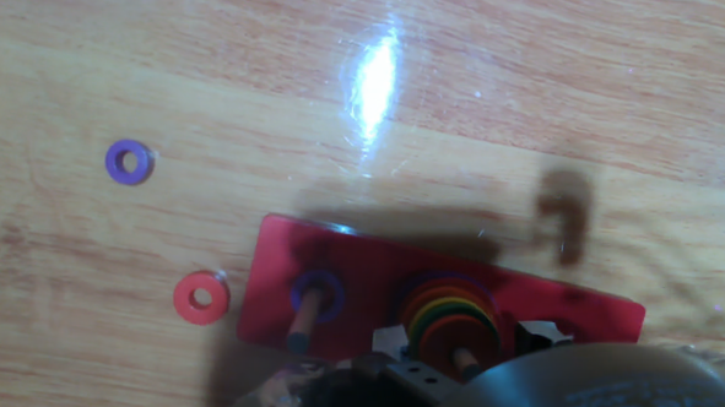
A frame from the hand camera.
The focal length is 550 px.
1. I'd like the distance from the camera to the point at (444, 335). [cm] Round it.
That's 20 cm.
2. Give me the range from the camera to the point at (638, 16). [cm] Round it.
The camera is 25 cm from the point at (638, 16).
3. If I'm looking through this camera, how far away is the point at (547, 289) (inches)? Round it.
The depth is 10 in.
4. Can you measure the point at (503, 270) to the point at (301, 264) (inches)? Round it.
Approximately 4 in.
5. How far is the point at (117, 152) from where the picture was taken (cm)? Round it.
Somewhere near 25 cm.
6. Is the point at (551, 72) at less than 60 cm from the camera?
Yes.
